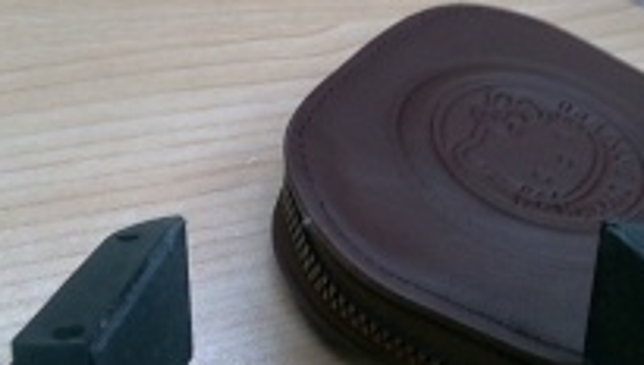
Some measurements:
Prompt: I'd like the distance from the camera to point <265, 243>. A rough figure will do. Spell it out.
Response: Sixteen centimetres.

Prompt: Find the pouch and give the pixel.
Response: <510, 165>

